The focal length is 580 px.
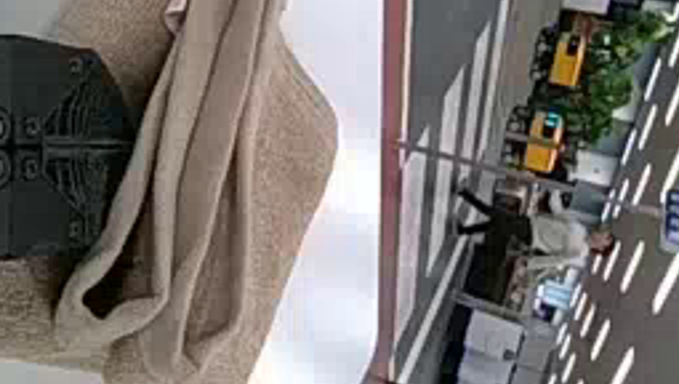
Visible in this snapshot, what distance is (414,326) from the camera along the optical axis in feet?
20.05

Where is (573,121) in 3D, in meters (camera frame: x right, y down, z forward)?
(4.054, -1.234, 10.011)

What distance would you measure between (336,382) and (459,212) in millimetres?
6339

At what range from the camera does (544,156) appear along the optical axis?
26.090 feet

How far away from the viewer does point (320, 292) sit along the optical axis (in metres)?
0.56

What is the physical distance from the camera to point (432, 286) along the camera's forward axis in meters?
6.53

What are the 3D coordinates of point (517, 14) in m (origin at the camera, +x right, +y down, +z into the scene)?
(2.186, -2.178, 6.972)

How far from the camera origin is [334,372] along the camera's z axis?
68.4cm

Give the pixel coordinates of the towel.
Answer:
(286, 150)

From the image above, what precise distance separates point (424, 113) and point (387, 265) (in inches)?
45.82

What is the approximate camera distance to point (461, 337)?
908.1 cm

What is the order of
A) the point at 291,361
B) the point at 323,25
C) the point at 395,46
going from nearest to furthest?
the point at 323,25
the point at 291,361
the point at 395,46

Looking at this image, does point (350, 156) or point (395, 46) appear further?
point (395, 46)

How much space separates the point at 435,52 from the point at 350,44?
377.4cm

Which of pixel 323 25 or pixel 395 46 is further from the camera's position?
pixel 395 46

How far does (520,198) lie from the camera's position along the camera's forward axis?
27.704 feet

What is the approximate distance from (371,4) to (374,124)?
0.13m

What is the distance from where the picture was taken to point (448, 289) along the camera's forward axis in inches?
309.30
